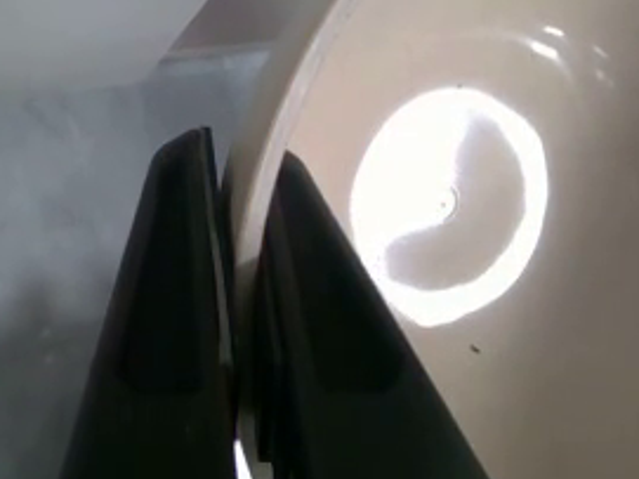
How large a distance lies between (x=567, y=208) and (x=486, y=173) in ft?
0.071

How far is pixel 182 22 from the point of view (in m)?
0.551

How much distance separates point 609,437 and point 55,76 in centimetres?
52.9

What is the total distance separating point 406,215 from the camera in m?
0.180

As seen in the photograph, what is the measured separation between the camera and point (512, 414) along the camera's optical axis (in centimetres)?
18.6

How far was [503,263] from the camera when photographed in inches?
7.54

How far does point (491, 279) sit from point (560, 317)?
17 mm

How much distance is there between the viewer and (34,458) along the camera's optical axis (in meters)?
0.712

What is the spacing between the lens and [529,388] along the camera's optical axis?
0.619 ft

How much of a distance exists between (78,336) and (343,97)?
25.37 inches

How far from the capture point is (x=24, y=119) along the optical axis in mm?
731

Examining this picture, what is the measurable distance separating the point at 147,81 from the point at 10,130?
15.6 centimetres

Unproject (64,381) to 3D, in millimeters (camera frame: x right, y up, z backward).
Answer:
(-251, -140, -730)

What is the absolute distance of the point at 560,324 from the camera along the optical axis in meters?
0.192

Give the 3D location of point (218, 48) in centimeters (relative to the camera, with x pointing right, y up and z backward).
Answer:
(-9.4, 17.6, -69.4)

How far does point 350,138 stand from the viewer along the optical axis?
0.164 meters

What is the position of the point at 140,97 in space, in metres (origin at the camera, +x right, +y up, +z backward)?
(-0.190, 0.150, -0.789)
